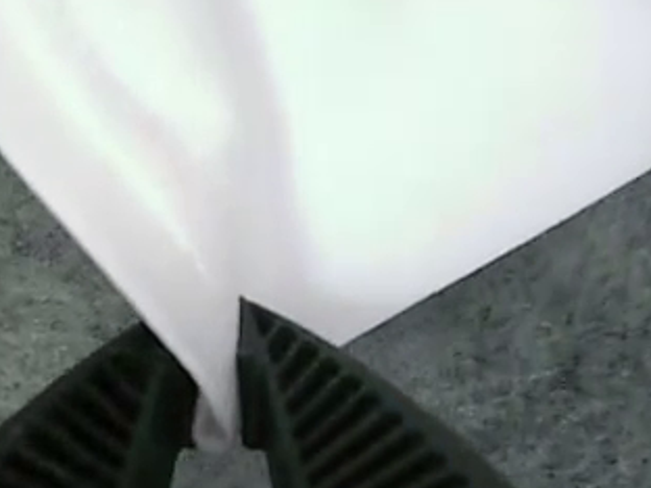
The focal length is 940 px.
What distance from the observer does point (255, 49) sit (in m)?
0.141

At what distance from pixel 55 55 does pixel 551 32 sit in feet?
0.252

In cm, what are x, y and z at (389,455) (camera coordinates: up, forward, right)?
(-2.3, 10.4, 0.7)

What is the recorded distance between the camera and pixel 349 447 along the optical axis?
0.345 ft

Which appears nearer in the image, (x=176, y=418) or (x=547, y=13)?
(x=176, y=418)

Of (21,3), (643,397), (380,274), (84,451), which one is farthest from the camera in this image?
(643,397)

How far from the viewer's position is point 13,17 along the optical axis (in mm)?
136

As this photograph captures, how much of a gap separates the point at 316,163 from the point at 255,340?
35 millimetres

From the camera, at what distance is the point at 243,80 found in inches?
5.60

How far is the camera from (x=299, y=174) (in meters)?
0.149

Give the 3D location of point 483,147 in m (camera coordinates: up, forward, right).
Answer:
(0.016, 0.153, 0.025)

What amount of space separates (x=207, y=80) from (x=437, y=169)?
1.56 inches

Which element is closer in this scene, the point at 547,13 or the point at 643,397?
the point at 547,13

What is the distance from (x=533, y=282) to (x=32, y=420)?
0.313 feet

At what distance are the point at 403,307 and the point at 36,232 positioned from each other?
0.209 feet

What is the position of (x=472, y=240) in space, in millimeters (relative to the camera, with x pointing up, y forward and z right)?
(1, 161, 25)

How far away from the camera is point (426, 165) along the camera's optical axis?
0.499ft

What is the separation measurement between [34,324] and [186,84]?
0.055 meters

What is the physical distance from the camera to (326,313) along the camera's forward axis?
0.159 meters

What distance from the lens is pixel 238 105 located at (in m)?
0.144

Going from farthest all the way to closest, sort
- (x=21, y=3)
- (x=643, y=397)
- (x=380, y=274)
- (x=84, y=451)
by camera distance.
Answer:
(x=643, y=397) → (x=380, y=274) → (x=21, y=3) → (x=84, y=451)

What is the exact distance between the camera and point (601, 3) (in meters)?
0.149

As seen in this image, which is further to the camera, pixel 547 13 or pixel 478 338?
pixel 478 338
